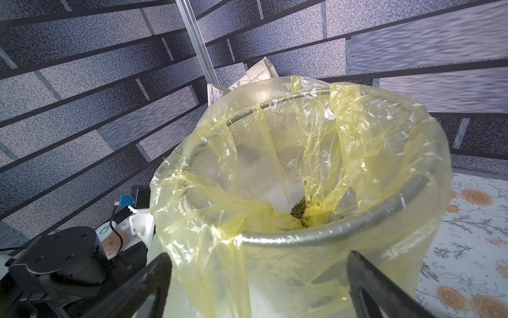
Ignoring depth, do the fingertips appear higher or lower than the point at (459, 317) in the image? Higher.
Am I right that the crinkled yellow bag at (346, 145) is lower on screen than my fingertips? No.
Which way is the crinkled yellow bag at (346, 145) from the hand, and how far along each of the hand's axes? Right by 11.7 cm, up by 0.0 cm and forward by 15.6 cm.
